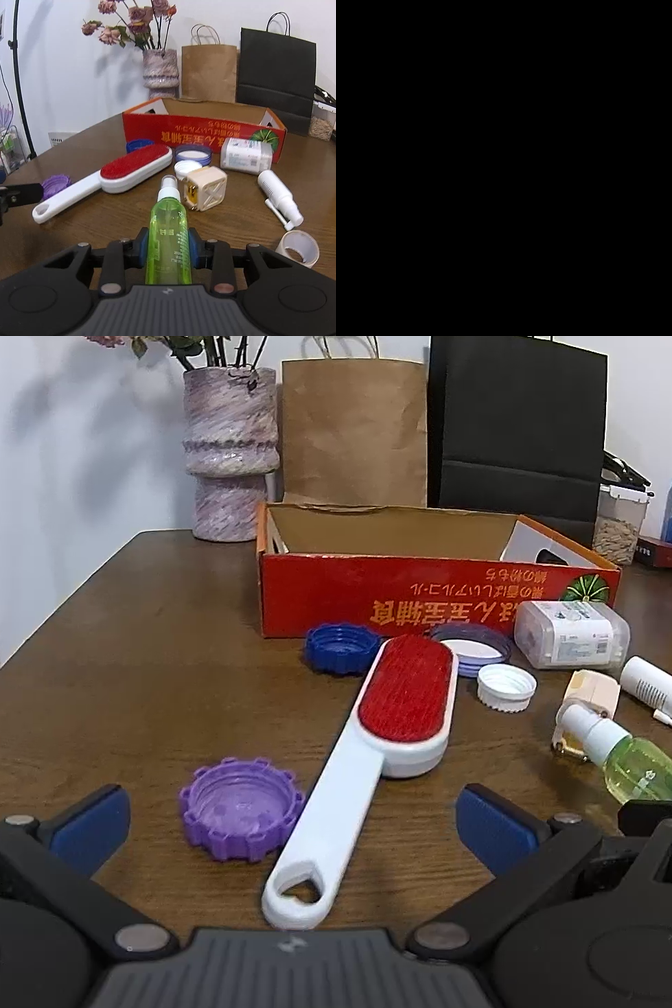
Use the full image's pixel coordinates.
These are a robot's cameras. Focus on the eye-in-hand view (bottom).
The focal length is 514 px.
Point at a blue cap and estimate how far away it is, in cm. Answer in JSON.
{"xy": [340, 649], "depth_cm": 36.7}
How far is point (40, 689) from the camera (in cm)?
33.6
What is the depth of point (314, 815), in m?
0.210
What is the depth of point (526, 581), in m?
0.394
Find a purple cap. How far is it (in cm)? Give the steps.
Location: (241, 809)
Opposite edges: (179, 808), (301, 811)
Apparent span = √((301 - 179)² + (811 - 808)²) = 122 px
Physical span ≈ 5.4 cm
Distance = focal length × physical span / apparent span = 514 × 5.4 / 122 = 22.8 cm
